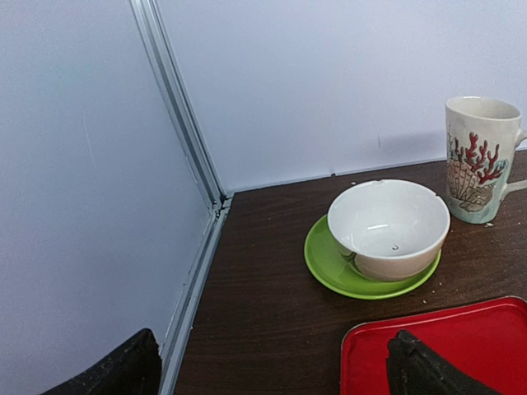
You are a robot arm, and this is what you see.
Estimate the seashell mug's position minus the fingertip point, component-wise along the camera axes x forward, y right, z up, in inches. (4.7, 8.5, 4.9)
